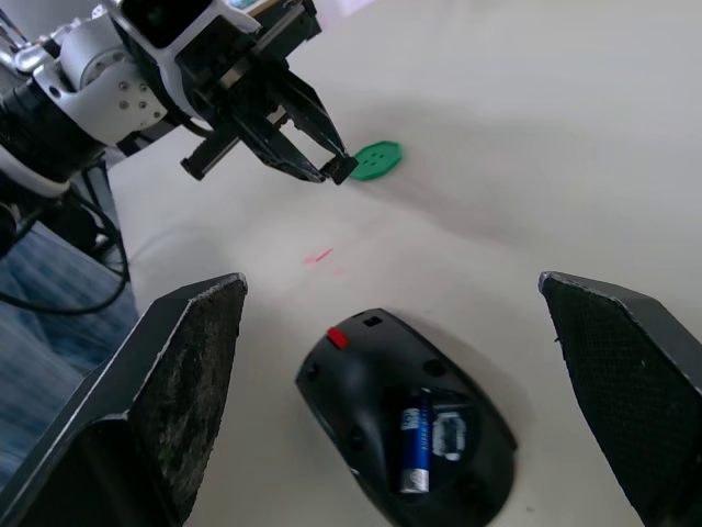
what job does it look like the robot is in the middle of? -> changing a mouse's battery
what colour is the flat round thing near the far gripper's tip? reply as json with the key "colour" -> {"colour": "green"}
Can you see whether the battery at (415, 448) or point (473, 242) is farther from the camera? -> point (473, 242)
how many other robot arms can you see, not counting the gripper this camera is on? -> just one
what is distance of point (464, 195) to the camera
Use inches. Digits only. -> 11
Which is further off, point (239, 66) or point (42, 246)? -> point (42, 246)
